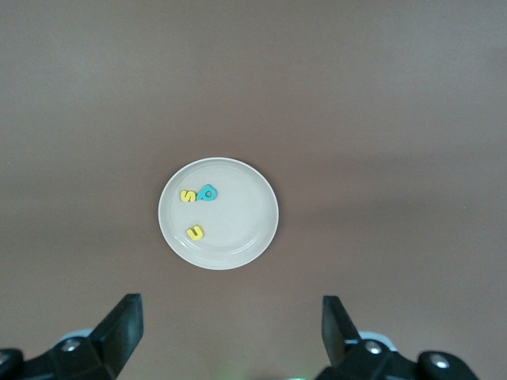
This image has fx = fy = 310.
[INFO] fingertips to the beige plate near column 242, row 214 (meters): 0.37
